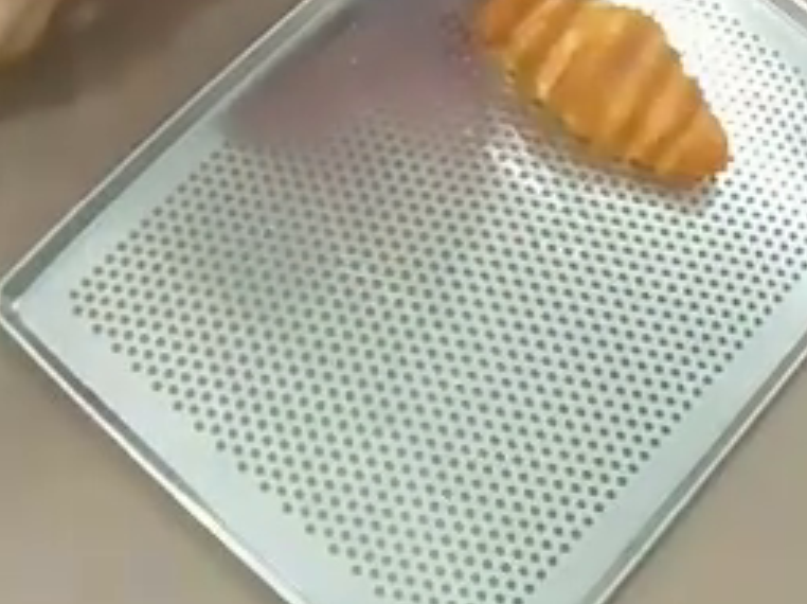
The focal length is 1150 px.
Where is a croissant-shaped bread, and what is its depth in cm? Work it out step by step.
Position in the image: (583, 55)
Edge pixels: (567, 128), (653, 22)
Apparent span = √((653 - 567)² + (128 - 22)²) = 136 px
Actual span ≈ 6.6 cm
Depth = focal length × actual span / apparent span = 1150 × 6.6 / 136 = 55.8 cm
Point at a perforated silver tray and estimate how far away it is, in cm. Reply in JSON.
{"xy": [436, 357], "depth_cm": 52.9}
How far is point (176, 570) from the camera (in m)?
0.50
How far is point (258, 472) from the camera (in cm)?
51.0
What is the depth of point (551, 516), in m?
0.52
